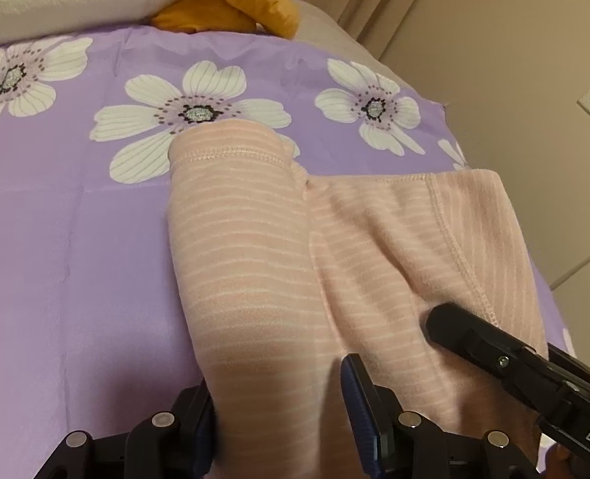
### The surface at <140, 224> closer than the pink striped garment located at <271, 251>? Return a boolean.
false

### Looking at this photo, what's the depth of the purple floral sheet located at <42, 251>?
155 millimetres

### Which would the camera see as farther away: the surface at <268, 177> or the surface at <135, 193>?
the surface at <135, 193>

